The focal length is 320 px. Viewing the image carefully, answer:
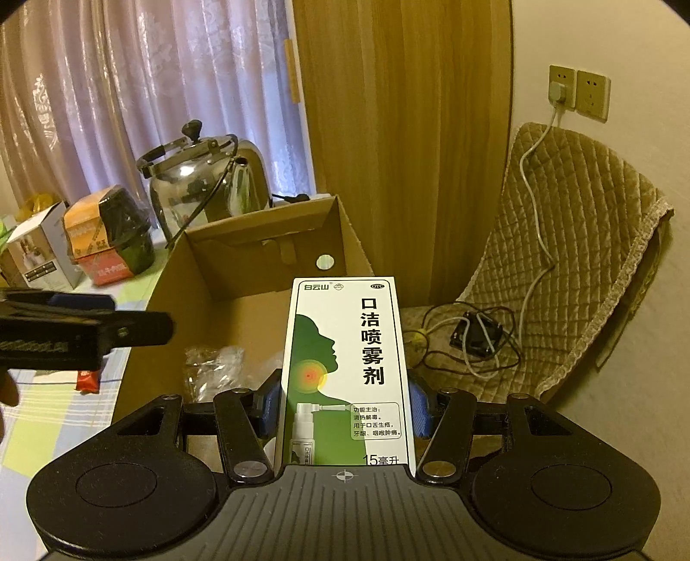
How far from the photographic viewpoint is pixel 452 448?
0.064 m

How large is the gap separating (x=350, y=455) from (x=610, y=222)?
0.529 meters

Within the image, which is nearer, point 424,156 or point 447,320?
point 424,156

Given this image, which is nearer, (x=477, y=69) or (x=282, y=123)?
(x=477, y=69)

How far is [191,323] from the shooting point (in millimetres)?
354

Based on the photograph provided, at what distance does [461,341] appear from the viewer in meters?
0.742

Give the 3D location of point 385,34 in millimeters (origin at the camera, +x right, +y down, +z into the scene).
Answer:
(82, -539, 489)

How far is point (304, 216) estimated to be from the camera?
396mm

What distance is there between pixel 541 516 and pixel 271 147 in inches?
61.80

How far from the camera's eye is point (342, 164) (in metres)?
0.675

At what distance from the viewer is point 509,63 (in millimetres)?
537

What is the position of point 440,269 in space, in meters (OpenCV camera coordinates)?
(0.279, -0.087, 0.917)

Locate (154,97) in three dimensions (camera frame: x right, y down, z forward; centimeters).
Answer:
(-87.1, -92.0, 106.7)

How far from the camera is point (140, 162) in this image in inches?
17.00

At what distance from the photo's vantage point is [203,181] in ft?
1.455

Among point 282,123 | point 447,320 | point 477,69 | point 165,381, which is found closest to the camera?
point 165,381

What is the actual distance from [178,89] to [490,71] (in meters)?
1.291

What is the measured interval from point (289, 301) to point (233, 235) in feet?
0.393

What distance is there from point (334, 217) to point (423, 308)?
0.520m

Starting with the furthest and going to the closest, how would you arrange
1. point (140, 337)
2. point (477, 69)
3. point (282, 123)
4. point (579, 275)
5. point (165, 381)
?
point (282, 123), point (477, 69), point (579, 275), point (165, 381), point (140, 337)

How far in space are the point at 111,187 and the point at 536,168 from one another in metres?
0.840

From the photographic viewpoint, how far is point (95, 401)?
1.081 feet
